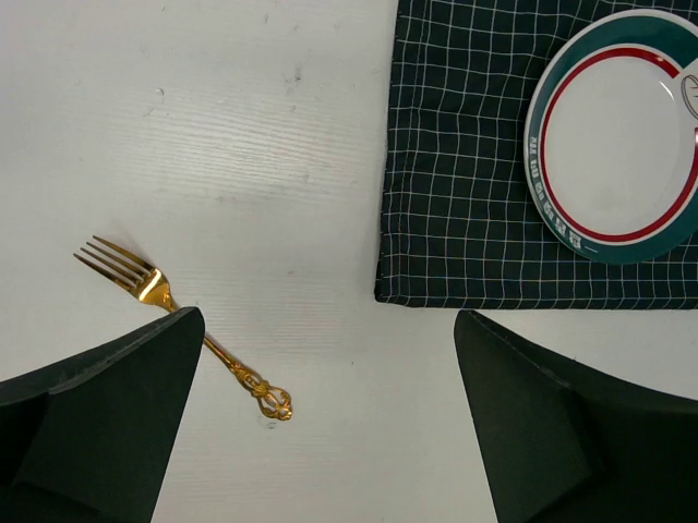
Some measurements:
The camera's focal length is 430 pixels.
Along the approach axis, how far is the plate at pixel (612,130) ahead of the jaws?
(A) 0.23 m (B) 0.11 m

(A)

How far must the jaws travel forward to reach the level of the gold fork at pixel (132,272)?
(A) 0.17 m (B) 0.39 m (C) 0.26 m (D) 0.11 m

(D)

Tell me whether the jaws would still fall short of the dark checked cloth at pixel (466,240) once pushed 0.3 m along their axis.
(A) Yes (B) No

(B)

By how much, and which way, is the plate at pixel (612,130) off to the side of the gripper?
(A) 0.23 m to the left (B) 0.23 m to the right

(B)

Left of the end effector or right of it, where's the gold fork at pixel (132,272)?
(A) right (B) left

(B)

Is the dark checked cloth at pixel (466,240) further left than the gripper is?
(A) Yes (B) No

(B)

